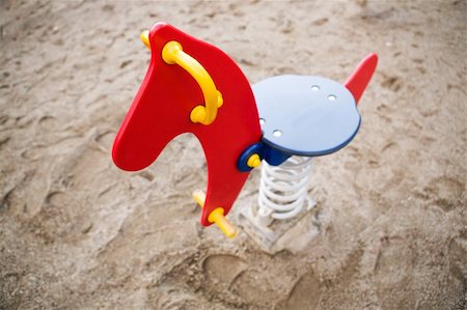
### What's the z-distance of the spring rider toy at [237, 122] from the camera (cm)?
153.4 centimeters.

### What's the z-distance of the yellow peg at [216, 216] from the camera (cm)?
171.3 centimeters.

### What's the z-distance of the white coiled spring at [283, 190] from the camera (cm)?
184.8 centimeters.

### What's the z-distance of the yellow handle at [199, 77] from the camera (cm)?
126.6 centimeters.

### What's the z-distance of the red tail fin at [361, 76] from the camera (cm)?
184.3 centimeters.

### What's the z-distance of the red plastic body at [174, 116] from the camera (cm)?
140.5 centimeters.

